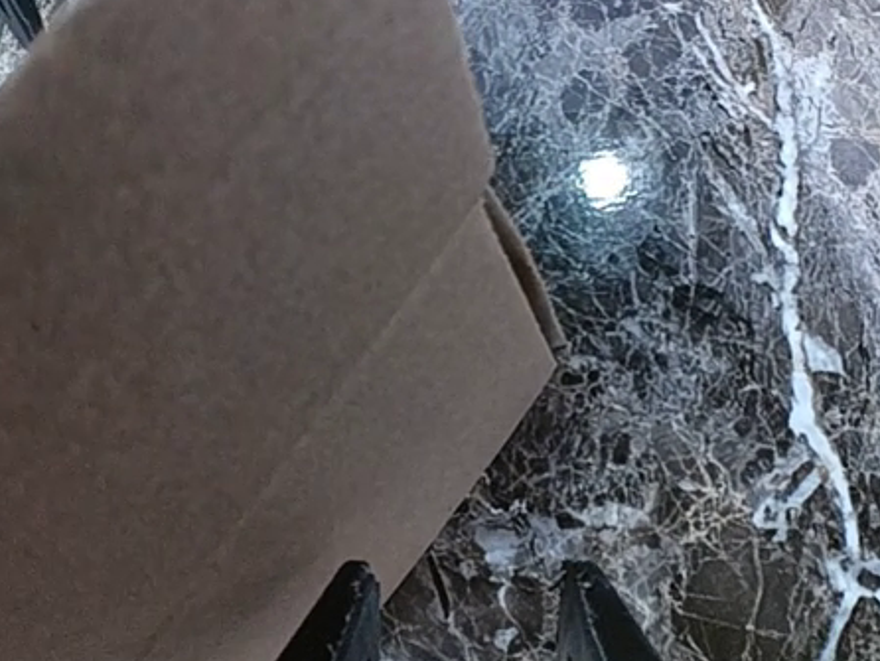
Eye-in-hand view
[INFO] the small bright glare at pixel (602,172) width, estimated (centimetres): 1.4
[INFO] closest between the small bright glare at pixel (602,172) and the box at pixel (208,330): box
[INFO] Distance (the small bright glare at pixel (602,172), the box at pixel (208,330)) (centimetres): 15.1
